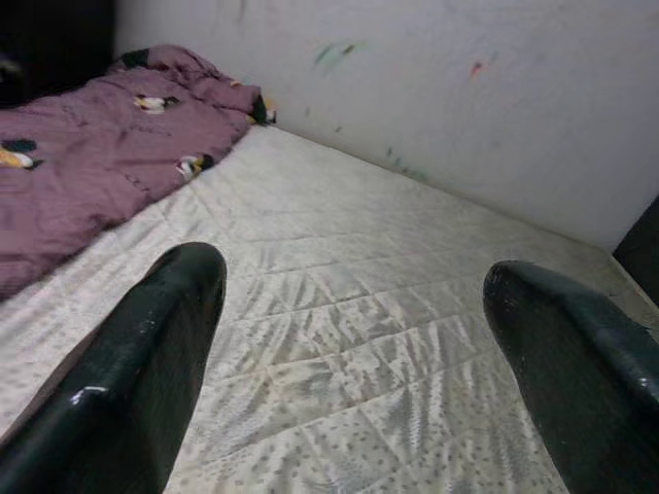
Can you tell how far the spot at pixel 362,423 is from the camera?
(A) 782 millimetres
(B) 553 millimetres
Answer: (B)
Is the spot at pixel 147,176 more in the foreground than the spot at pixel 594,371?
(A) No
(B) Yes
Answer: (A)
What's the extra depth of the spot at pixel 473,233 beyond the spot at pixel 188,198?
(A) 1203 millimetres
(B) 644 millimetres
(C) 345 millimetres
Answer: (C)
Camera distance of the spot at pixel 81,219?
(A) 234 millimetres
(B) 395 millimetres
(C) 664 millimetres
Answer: (C)
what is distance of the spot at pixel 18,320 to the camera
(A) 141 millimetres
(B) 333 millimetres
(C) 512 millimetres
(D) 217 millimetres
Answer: (C)
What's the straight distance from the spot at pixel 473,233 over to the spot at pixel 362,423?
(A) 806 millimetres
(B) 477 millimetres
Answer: (A)
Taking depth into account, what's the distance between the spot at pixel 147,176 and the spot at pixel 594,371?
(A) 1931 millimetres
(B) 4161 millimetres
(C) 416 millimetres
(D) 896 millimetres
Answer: (D)
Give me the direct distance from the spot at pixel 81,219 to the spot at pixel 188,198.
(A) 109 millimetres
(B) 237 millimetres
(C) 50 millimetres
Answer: (B)
